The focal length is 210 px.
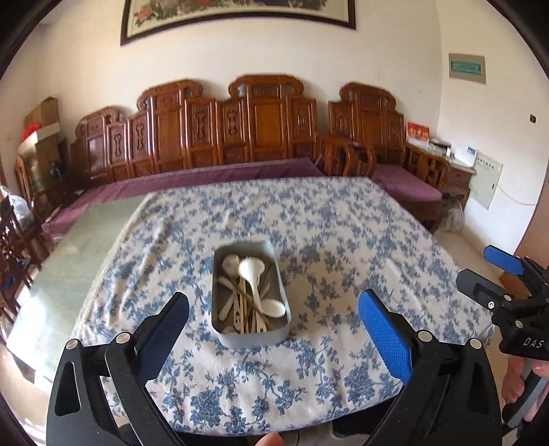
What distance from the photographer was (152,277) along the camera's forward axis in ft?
1.374

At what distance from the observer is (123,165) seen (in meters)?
1.252

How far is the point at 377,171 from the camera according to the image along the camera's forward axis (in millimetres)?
1252

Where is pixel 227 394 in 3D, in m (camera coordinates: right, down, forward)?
(-0.068, 0.235, 0.237)

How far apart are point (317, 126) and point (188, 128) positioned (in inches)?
35.56

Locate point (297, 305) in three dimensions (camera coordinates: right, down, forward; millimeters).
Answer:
(43, 134, 375)

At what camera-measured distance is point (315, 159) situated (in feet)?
4.556

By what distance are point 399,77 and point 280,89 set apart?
1.081 meters

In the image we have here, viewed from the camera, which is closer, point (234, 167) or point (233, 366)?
point (233, 366)

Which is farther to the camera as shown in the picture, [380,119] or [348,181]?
[380,119]

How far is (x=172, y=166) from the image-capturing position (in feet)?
4.363

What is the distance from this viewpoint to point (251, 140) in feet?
4.384

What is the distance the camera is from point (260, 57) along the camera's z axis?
109.1 centimetres

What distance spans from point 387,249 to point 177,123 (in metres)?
1.457

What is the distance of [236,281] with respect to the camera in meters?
0.408

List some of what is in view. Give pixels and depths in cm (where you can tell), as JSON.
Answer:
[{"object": "green-topped table", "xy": [86, 247]}, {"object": "grey metal tin", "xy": [220, 274]}, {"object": "carved wooden bench", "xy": [240, 130], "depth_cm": 130.3}, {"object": "small cabinet", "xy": [460, 178]}, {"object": "blue-flowered tablecloth", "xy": [343, 240], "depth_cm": 53.2}]

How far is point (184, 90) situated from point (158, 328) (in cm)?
157.9

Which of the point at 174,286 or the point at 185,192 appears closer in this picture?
the point at 174,286
